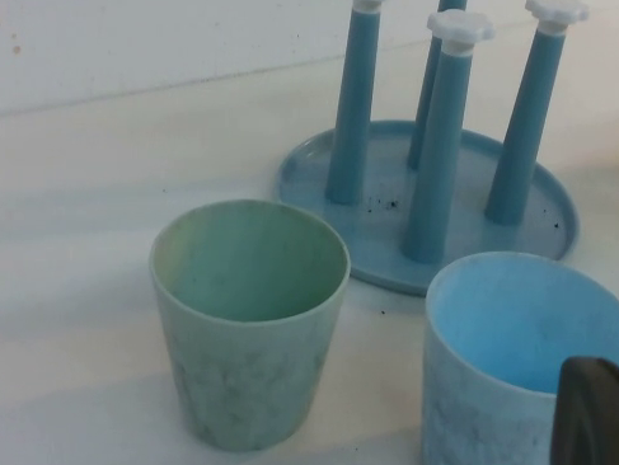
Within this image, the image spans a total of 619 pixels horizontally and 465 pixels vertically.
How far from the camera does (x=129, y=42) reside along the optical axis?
1.843 ft

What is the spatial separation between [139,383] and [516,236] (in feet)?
0.799

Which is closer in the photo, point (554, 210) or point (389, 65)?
point (554, 210)

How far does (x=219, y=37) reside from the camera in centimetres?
59.4

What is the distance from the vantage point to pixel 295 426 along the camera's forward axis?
0.335 metres

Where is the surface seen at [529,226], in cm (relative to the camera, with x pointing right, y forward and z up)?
(13.9, 47.7, 0.4)

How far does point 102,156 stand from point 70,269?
4.49 inches

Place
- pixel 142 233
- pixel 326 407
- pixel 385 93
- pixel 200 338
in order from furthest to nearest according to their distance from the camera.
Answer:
pixel 385 93
pixel 142 233
pixel 326 407
pixel 200 338

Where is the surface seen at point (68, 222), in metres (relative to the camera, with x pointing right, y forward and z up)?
(-0.141, 0.451, 0.006)

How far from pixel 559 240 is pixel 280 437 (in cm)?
23.3

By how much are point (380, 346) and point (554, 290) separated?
0.359 feet

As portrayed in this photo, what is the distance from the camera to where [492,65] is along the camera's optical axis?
0.659 meters

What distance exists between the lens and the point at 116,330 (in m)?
0.385

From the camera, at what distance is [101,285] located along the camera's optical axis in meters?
0.410

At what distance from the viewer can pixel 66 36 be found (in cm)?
53.9

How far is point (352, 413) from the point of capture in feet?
1.151

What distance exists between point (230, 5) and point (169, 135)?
12.2 centimetres

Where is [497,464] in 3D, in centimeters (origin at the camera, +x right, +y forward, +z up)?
(6.9, 28.3, -8.5)

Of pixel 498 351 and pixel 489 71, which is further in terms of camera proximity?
pixel 489 71

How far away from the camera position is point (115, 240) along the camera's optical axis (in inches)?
17.35

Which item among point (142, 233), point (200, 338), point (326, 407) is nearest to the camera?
point (200, 338)

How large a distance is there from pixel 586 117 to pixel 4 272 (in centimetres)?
43.8
